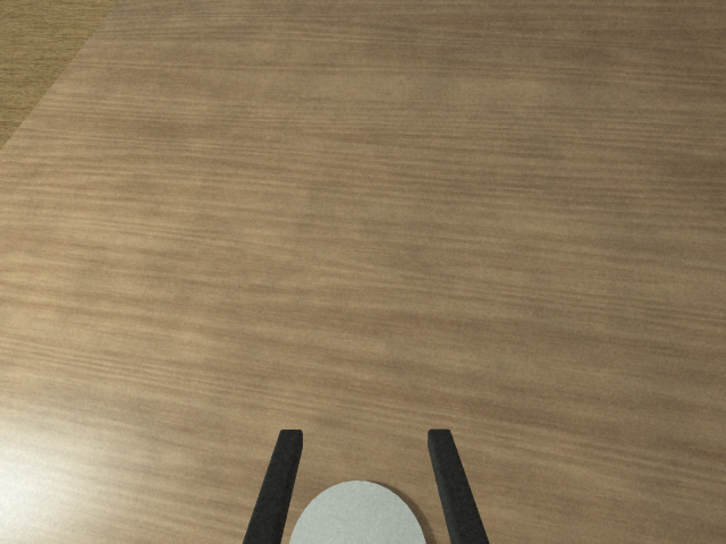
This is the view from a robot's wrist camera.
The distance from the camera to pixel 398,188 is 39 cm.
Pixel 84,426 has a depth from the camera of 31 cm.
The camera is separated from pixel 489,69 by 46 cm.
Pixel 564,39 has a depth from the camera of 48 cm.
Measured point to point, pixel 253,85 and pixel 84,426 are 39 cm apart.
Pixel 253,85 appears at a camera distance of 49 cm.
